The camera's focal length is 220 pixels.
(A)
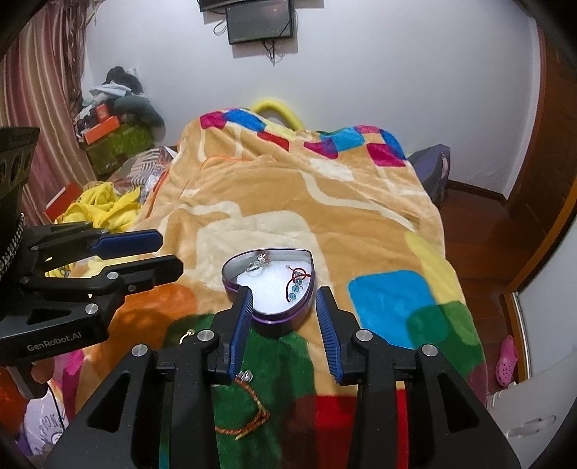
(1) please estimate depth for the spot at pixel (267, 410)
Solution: about 149 millimeters
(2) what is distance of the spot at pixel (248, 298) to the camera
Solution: about 113 millimeters
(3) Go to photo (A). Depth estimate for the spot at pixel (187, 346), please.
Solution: about 70 millimeters
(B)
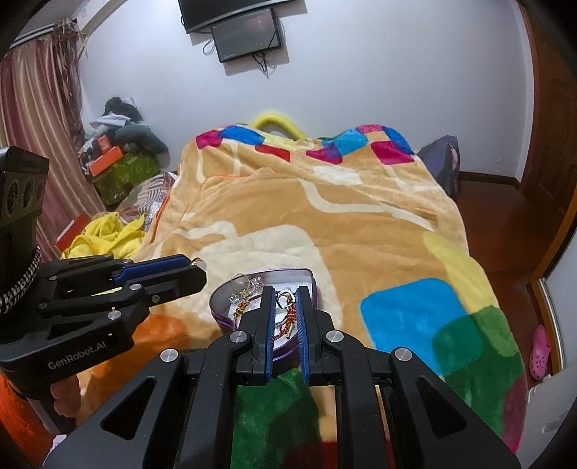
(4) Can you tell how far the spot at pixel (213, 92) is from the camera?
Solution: about 1232 millimeters
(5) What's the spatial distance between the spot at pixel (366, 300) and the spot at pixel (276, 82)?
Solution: about 1409 millimeters
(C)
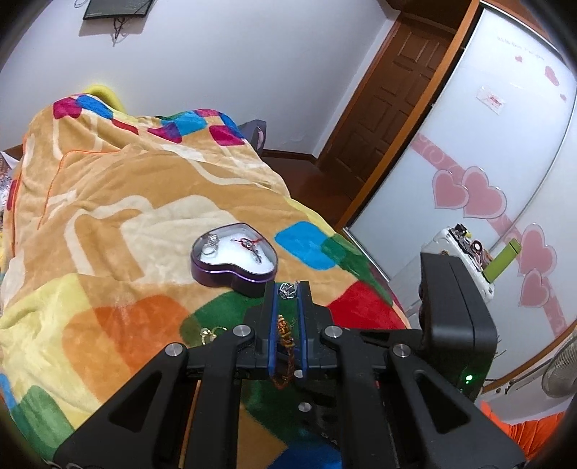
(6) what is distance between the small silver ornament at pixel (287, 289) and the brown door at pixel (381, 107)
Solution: about 2090 millimeters
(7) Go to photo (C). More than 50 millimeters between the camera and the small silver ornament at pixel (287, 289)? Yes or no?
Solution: yes
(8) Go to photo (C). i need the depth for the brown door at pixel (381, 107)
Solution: about 1648 millimeters
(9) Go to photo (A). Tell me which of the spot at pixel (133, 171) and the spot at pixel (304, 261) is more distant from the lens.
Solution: the spot at pixel (133, 171)
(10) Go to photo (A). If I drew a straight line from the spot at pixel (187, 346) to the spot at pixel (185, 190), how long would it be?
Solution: about 539 millimeters
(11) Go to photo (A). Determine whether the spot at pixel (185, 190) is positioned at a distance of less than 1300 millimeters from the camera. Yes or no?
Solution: yes
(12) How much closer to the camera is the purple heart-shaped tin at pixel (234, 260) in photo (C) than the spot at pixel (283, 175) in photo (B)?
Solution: 135 millimeters
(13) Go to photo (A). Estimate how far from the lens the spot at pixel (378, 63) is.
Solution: about 944 millimeters
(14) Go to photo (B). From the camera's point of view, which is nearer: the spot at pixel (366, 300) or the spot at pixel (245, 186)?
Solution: the spot at pixel (366, 300)
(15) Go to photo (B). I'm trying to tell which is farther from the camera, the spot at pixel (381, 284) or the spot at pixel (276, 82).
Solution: the spot at pixel (276, 82)
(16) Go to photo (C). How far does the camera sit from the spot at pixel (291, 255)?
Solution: about 327 millimeters
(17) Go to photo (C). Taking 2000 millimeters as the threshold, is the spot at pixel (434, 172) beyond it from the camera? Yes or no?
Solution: no
